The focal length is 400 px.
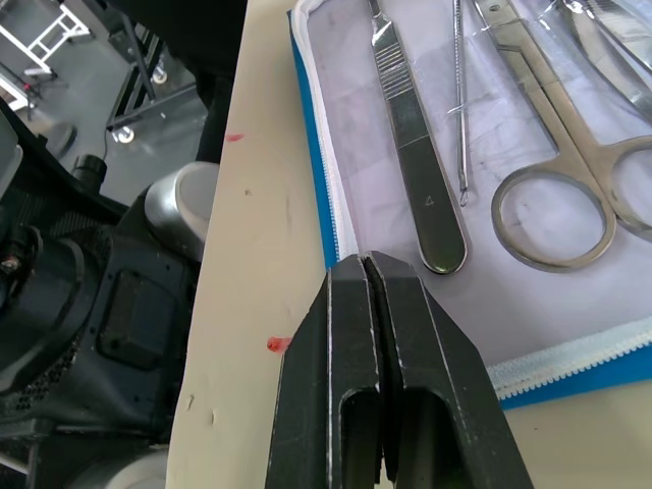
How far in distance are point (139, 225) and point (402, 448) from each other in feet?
1.110

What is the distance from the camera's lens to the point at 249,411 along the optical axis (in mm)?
103

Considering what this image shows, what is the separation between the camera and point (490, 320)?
9.0cm

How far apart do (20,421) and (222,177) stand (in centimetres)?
21.1

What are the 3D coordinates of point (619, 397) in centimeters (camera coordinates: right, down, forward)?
(5.4, 2.9, 7.4)

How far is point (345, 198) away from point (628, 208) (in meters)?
0.070

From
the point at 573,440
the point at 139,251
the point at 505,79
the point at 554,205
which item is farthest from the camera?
the point at 139,251

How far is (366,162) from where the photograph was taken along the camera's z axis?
123 millimetres

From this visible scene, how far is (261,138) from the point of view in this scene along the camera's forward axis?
0.524 feet

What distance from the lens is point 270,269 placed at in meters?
0.123

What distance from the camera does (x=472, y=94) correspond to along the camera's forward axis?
0.392 feet

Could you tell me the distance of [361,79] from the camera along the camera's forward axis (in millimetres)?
142

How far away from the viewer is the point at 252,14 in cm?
22.6

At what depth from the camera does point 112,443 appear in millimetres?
261

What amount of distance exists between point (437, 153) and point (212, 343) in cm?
8.5

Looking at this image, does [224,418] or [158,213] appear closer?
[224,418]

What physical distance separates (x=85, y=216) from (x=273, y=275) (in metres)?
0.542

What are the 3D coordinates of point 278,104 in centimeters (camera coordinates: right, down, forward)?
(-2.0, -5.7, 16.7)

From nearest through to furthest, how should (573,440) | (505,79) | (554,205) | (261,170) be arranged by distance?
1. (573,440)
2. (554,205)
3. (505,79)
4. (261,170)

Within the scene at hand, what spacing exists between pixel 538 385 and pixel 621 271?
1.21 inches

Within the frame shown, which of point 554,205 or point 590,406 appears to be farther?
point 554,205

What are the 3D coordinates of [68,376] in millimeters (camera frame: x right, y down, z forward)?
(-156, 81, 238)

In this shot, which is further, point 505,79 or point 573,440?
point 505,79
